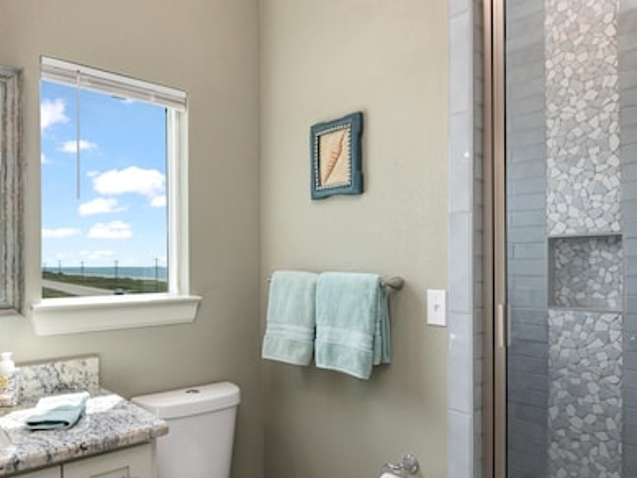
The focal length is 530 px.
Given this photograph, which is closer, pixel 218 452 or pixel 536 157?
pixel 536 157

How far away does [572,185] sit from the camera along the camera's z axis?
62.2 inches

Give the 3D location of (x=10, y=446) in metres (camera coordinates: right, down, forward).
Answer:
(-0.77, 0.52, 1.22)

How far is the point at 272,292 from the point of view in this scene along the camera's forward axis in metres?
2.13

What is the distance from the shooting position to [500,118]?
66.8 inches

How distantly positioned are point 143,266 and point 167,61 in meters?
0.84

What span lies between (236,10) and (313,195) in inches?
36.9

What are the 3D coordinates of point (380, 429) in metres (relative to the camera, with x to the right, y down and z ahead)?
(0.22, 0.69, 1.89)

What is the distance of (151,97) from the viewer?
2066mm

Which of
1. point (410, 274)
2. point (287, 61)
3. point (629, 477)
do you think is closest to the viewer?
point (629, 477)

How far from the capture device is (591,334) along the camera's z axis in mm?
1528

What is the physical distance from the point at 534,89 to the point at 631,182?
392 millimetres

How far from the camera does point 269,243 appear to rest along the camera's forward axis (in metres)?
2.36

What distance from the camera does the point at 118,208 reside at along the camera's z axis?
2.06 metres

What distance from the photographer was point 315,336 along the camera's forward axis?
199 cm

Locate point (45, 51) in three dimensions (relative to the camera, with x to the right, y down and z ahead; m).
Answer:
(-0.95, -0.65, 1.77)

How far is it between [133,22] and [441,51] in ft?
3.79

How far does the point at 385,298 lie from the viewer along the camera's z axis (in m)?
1.85

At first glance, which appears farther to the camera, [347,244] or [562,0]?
[347,244]

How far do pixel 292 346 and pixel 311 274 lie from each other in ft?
0.95

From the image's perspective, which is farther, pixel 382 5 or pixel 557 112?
pixel 382 5

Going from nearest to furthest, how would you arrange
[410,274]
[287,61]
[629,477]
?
[629,477] → [410,274] → [287,61]

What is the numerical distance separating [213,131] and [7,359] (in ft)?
3.97
